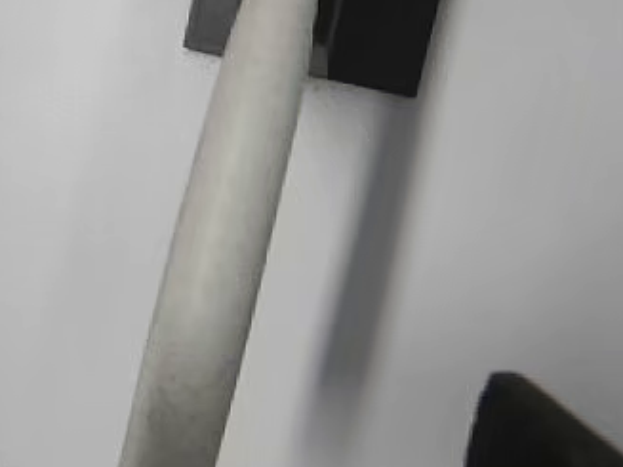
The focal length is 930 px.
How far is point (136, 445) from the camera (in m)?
0.175
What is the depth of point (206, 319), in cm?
17.1
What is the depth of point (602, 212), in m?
0.306
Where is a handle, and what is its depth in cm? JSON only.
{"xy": [225, 222], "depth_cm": 17.0}
